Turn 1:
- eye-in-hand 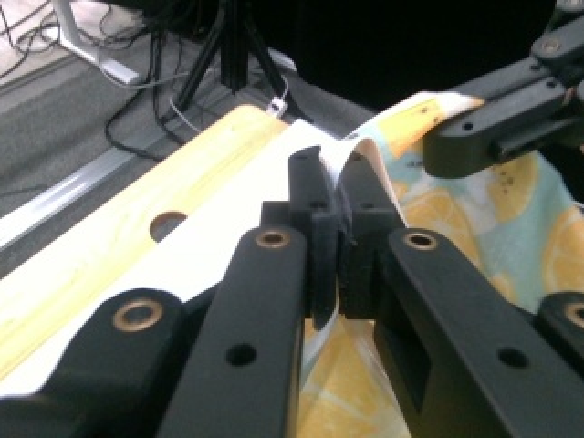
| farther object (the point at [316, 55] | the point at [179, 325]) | the point at [316, 55] |
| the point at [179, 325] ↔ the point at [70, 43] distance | 6 feet |
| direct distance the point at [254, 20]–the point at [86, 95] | 2 feet |
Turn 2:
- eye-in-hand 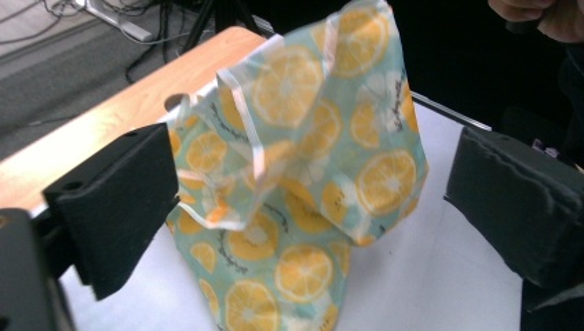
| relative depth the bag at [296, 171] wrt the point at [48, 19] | -4 feet |
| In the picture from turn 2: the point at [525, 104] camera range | 4 feet |
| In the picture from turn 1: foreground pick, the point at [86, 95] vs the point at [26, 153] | the point at [26, 153] |
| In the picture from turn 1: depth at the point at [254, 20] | 5 feet |
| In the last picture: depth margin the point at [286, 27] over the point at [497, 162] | 5 feet |
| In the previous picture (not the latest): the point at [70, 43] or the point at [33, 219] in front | the point at [33, 219] |
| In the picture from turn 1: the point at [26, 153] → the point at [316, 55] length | 3 feet |
